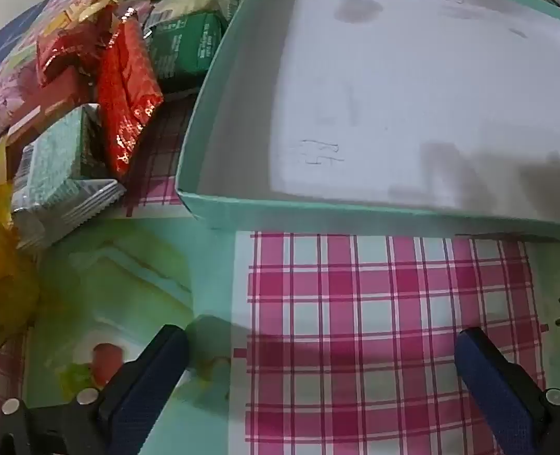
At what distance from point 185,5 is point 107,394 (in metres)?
0.239

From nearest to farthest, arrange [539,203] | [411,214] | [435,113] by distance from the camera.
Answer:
[411,214]
[539,203]
[435,113]

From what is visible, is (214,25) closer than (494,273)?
No

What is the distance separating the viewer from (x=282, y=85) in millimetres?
161

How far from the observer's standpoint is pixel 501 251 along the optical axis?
11.5cm

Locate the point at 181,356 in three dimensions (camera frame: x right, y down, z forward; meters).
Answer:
(-0.036, 0.045, 0.104)

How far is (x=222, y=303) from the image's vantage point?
4.73 inches

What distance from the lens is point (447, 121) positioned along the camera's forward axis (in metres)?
0.141

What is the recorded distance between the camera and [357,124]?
0.474 ft

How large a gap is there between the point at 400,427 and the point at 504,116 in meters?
0.166

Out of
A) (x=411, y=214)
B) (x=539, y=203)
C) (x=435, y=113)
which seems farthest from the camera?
(x=435, y=113)

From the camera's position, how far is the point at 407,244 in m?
0.122

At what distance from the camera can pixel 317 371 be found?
0.105 m

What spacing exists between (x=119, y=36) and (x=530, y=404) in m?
0.252

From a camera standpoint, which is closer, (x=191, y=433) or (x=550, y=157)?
(x=191, y=433)

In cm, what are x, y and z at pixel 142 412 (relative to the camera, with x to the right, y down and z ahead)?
(-4.1, 5.2, 7.4)

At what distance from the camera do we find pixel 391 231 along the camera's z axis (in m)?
0.115

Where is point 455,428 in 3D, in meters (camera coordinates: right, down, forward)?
(0.062, 0.074, 0.086)

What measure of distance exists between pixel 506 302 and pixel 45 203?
0.208 metres

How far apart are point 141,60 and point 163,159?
5.2 cm

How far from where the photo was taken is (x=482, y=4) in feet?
0.616

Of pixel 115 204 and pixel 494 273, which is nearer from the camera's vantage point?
pixel 494 273

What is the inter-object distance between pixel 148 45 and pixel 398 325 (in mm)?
199
